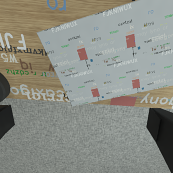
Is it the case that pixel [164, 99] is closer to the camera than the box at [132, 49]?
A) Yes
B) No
B) No

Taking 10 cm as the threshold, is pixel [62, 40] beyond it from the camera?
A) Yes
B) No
A) Yes

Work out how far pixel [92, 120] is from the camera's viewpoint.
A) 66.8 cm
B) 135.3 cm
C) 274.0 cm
B) 135.3 cm

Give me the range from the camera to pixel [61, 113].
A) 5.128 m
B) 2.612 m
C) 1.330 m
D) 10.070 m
C) 1.330 m

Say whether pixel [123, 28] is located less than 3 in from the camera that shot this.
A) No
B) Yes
A) No

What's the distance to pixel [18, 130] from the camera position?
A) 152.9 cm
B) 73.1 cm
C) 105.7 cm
A) 152.9 cm

